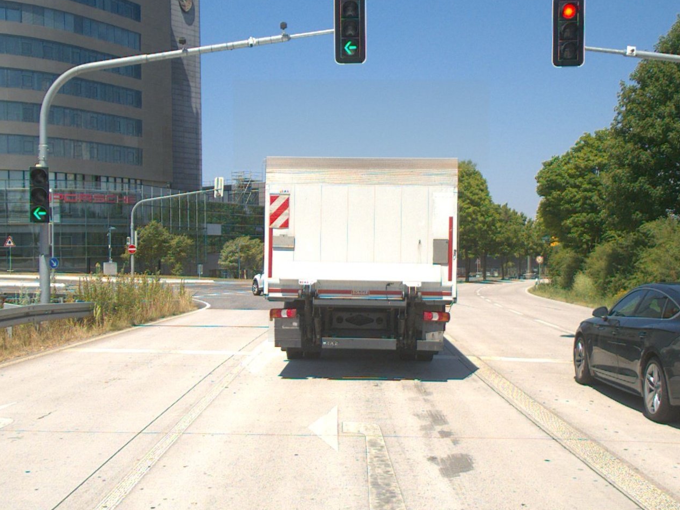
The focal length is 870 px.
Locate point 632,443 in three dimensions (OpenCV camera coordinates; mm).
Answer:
(2581, 1590, 7719)

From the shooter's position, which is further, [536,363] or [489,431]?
[536,363]

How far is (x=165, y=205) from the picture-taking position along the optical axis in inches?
2511

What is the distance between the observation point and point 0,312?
16750 mm

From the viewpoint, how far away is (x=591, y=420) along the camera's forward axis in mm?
8838

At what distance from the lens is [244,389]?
10.7 meters

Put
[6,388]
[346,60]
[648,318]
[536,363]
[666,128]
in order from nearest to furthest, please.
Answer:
1. [648,318]
2. [6,388]
3. [536,363]
4. [346,60]
5. [666,128]

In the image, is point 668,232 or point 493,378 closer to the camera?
point 493,378

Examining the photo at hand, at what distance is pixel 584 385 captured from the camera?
1155 cm

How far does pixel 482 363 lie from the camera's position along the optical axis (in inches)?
545

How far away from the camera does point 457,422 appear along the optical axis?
8604 mm

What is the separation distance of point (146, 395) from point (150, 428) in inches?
78.1

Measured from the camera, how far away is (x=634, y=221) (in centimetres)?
4558

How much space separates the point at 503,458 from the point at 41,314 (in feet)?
38.1

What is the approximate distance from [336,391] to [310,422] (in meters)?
2.08

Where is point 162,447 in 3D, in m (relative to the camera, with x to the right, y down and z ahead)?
(-1.56, 1.61, 7.65)

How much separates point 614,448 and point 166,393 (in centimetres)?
527

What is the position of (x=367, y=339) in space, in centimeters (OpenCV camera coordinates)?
(37, 108, 1175)

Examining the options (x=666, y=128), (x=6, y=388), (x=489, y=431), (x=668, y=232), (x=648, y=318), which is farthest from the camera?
(x=666, y=128)

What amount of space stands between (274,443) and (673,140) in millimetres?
38032

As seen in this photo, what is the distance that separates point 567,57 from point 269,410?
11.4 metres

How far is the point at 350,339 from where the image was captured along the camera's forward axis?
38.3 feet

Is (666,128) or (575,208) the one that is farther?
(575,208)
